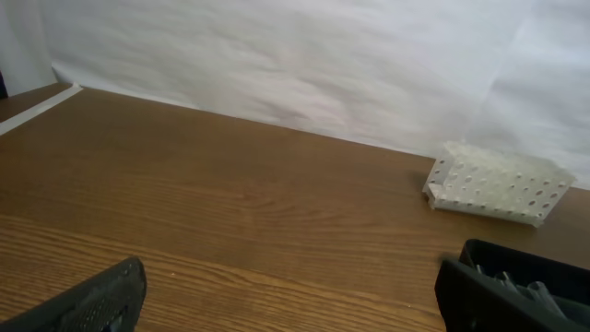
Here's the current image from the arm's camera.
From the image, estimate how long the rack really is. Use centimeters. Number only. Answer: 19
How broad is the rack? Use centimeters. Number only. Answer: 10
Could you estimate how far the tray is from the camera? Use centimeters. Number only. Answer: 33
